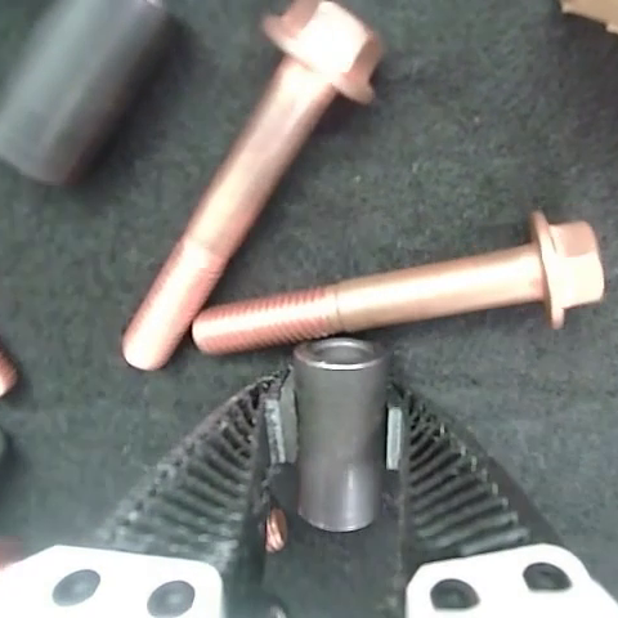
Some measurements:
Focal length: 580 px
Judging from the image, the sleeve at <336, 451> is about 0.04 m long.
